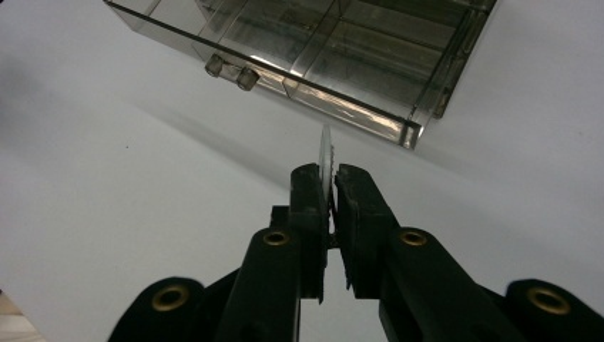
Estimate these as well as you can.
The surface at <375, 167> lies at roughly 235 mm from the camera.
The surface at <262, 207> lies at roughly 244 mm from the camera.
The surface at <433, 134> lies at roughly 235 mm from the camera.
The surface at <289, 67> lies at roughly 278 mm from the camera.
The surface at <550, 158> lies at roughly 213 mm from the camera.
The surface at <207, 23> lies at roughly 317 mm from the camera.
